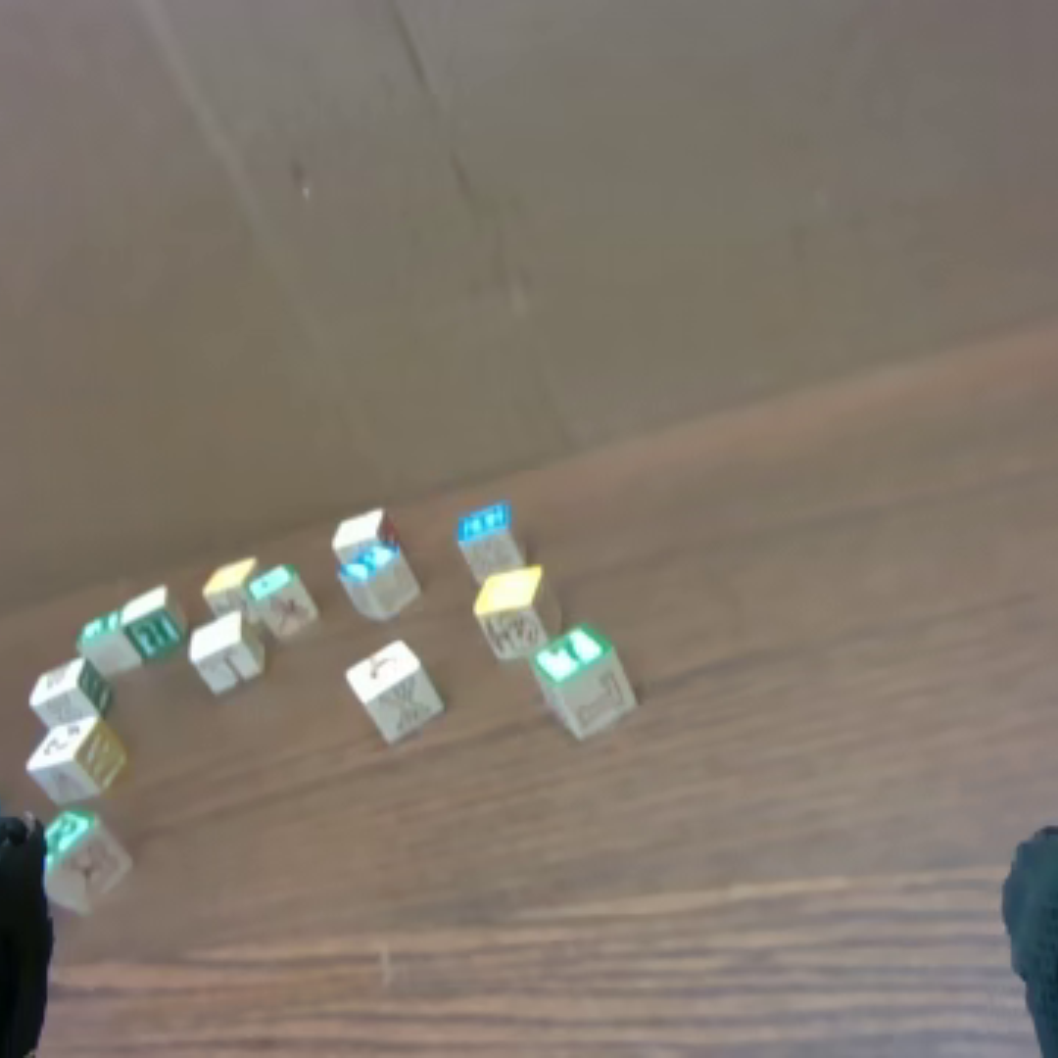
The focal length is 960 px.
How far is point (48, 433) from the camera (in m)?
0.729
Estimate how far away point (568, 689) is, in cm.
38.4
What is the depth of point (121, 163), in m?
0.607
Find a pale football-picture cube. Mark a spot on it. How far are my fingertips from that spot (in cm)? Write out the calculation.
Where the fingertips would meet: at (553, 875), depth ≈ 9.5 cm
Pale football-picture cube: at (77, 762), depth ≈ 48.6 cm
Forward = object depth - fingertip depth = 48.6 - 9.5 = 39.1 cm
Right of the fingertips ≈ -24.5 cm
Down from the fingertips ≈ 8.7 cm
Straight-line distance = √(forward² + right² + down²) = √(39.1² + (-24.5)² + 8.7²) = 47.0 cm
